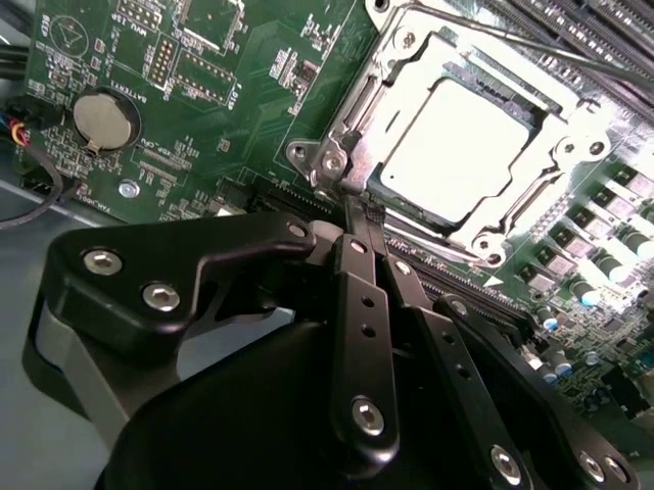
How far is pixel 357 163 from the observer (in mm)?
146

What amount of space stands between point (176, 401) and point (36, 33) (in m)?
0.140

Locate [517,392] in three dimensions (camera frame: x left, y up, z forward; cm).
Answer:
(-4.5, -3.5, 9.4)

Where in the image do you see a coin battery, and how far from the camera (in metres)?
(104,120), 0.141 metres

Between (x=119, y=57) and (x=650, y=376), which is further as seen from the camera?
(x=650, y=376)

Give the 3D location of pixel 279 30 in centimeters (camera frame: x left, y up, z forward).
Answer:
(1.5, 6.9, 13.1)

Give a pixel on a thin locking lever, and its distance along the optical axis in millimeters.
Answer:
(552, 51), 130 millimeters

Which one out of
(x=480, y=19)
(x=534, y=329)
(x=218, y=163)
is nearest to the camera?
(x=480, y=19)

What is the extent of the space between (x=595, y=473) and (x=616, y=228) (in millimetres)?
123

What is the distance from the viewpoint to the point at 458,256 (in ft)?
0.558

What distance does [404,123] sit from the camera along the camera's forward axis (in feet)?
0.451

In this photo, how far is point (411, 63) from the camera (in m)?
0.128

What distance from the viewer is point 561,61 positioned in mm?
132

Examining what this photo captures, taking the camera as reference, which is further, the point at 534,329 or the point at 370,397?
the point at 534,329

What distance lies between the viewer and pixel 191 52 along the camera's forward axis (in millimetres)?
135

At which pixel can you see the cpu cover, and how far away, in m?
(407,82), 0.131 m

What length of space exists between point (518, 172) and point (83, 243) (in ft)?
0.453

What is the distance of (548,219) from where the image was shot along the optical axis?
16.3 cm

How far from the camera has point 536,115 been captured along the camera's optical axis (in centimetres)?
13.9

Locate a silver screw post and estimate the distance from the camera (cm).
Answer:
[332,163], 14.7 cm

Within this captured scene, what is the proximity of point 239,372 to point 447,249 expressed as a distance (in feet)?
0.388
